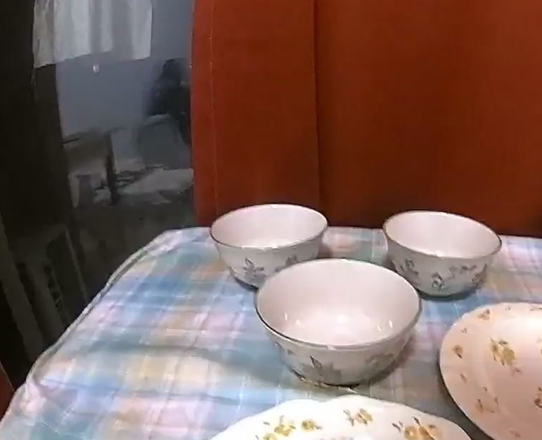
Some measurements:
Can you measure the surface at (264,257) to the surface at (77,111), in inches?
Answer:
40.7
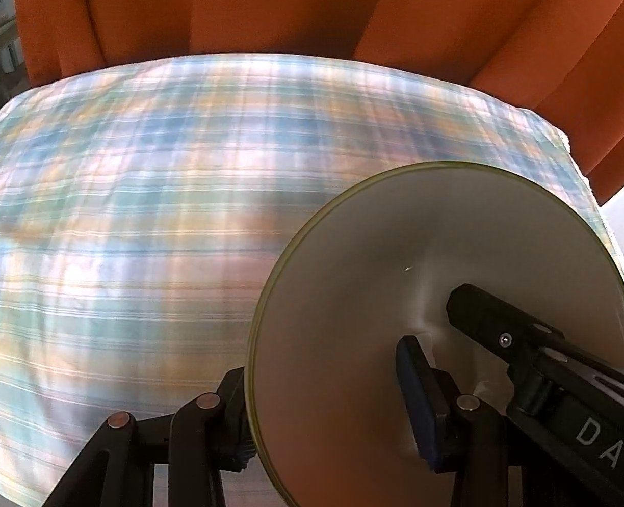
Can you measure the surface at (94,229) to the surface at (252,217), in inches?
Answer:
6.3
